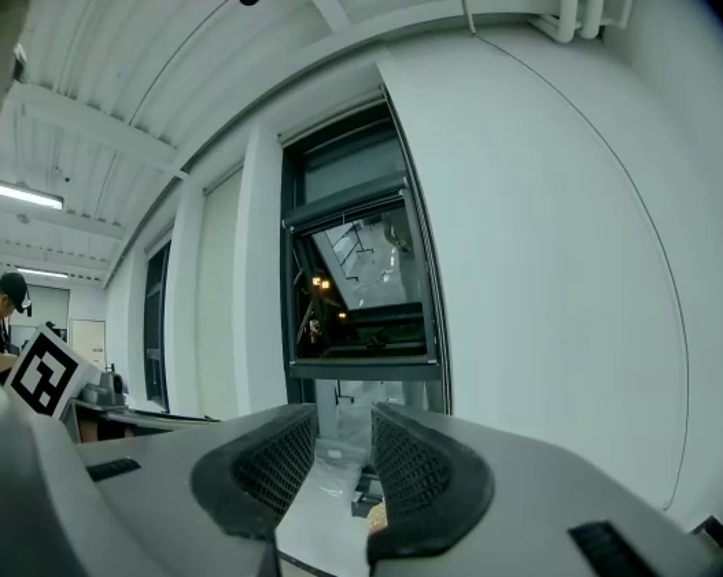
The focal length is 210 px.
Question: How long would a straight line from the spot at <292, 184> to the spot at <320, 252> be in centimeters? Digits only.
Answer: 52

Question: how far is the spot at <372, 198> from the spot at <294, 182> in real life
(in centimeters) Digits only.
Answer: 69

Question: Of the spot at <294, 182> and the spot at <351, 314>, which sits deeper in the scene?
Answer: spot at <351, 314>

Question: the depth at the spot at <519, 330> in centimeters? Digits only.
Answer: 46

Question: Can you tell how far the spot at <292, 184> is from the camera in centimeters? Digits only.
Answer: 130

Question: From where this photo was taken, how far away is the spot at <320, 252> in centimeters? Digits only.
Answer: 144

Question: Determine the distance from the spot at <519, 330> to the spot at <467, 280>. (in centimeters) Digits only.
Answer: 19

